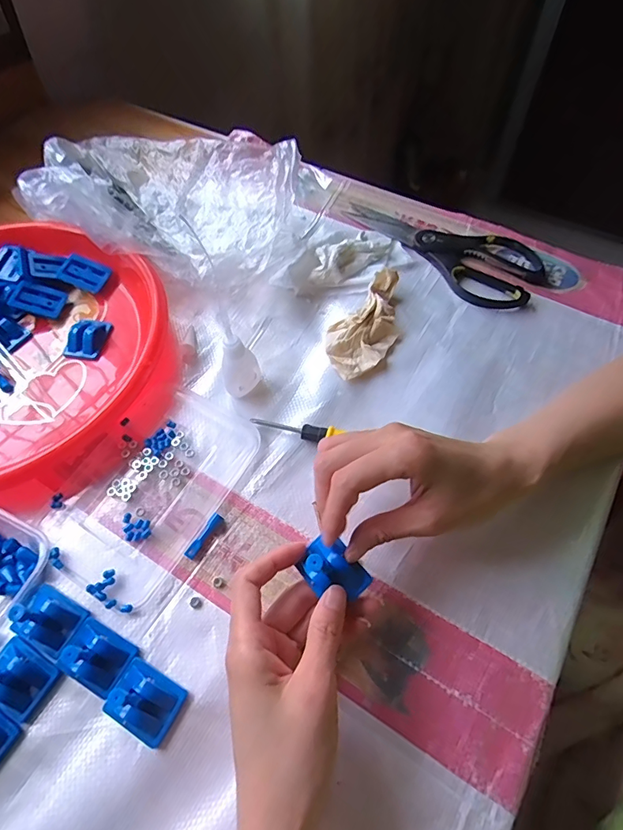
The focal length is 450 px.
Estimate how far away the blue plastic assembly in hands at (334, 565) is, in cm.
28.8
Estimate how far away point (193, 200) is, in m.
0.406
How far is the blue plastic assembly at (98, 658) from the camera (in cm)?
29.4
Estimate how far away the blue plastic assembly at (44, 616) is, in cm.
30.8
